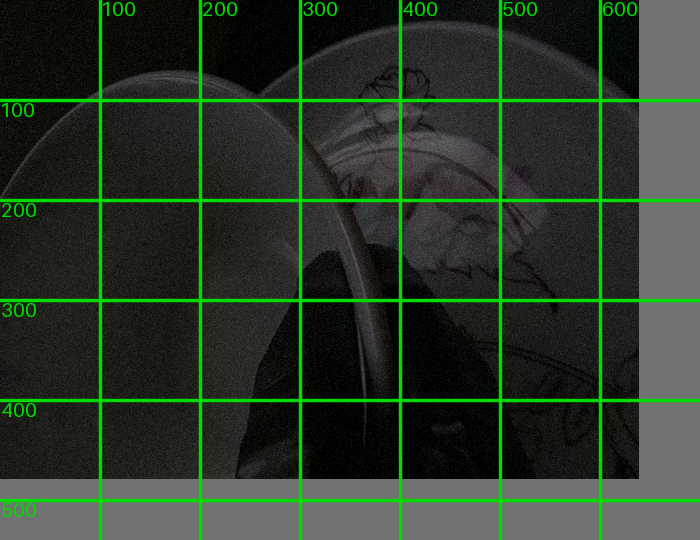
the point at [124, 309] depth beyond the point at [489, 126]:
20 mm
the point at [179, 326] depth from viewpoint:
144 mm
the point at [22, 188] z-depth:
118 mm
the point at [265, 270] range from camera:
127 mm
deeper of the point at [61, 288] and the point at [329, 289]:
the point at [61, 288]
